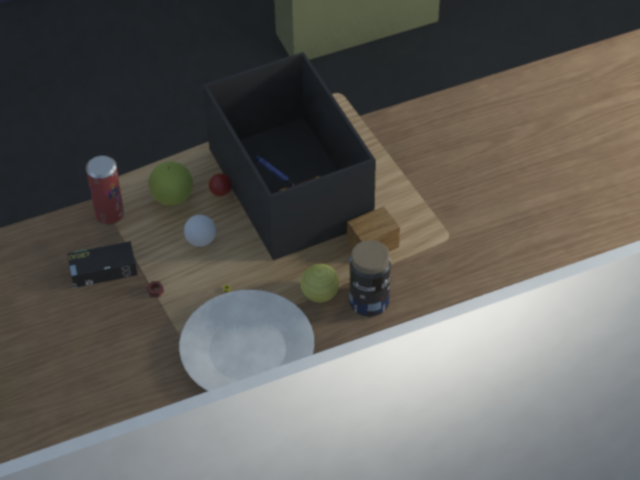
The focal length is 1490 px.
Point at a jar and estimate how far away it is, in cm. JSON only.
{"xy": [369, 278], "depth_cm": 248.1}
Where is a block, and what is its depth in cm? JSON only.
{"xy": [374, 229], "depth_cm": 262.2}
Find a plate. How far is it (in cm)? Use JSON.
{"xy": [243, 337], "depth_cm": 253.9}
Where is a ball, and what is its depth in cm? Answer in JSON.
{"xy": [220, 184], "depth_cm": 271.7}
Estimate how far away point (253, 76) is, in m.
2.727
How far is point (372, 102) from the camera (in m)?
3.889
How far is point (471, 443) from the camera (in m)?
2.501
